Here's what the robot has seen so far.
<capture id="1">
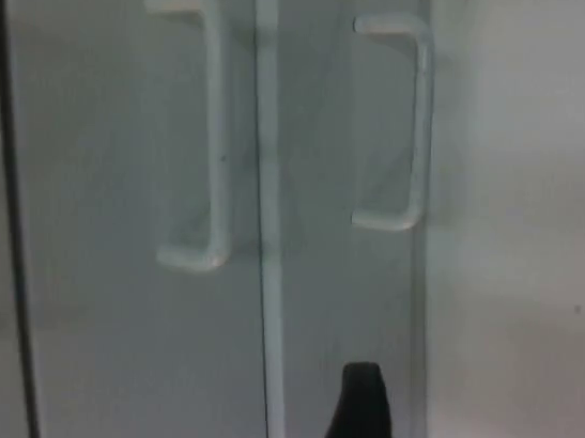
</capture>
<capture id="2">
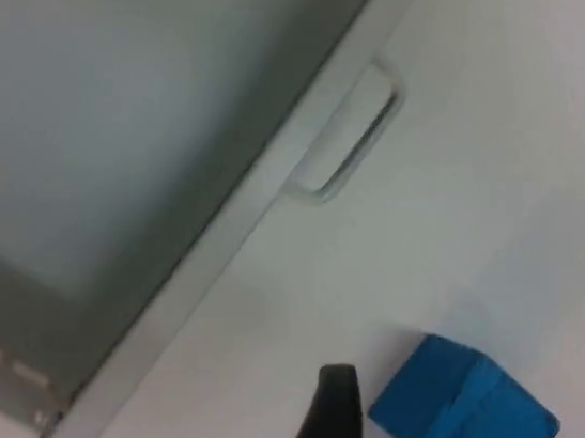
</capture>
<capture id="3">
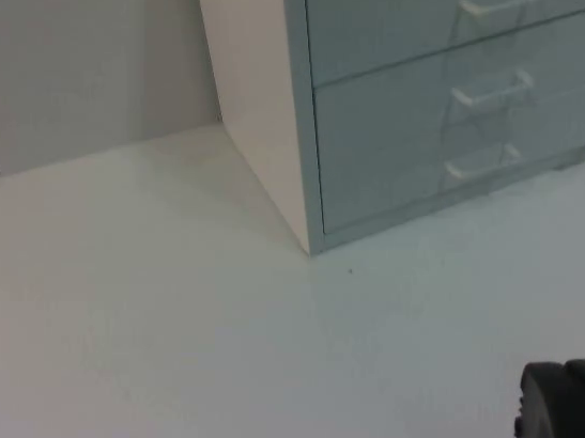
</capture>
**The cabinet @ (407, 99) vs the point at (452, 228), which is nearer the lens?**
The cabinet @ (407, 99).

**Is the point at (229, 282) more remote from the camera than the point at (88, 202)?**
Nope.

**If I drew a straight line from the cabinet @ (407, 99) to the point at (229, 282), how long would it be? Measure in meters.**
About 0.221 meters.

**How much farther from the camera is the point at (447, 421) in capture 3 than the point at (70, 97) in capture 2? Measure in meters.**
0.189 meters.

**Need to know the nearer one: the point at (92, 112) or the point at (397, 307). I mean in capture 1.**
The point at (92, 112).

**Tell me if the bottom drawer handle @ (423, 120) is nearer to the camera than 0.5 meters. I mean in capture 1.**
Yep.

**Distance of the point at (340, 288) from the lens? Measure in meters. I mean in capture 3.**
About 0.568 meters.

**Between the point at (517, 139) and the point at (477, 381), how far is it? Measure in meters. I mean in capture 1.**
About 0.102 meters.

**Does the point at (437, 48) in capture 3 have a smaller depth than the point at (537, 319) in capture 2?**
Nope.

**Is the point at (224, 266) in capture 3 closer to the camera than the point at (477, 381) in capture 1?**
Nope.

